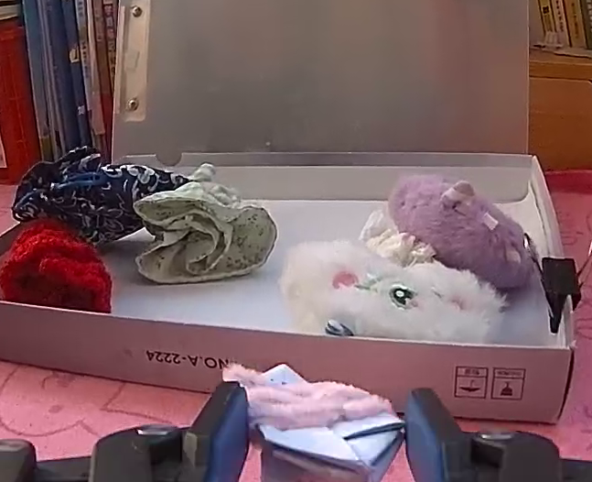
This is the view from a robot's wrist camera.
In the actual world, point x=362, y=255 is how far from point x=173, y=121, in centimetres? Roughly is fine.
I'd say 28 cm.
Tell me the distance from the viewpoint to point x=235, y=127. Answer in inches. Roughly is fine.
The camera is 20 in from point x=235, y=127.
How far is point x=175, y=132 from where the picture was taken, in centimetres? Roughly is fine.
It's roughly 51 cm from the lens.
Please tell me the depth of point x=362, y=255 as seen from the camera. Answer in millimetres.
It's about 279 mm away.
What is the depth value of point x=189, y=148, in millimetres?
I'd estimate 506 mm.
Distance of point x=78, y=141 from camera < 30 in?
yes
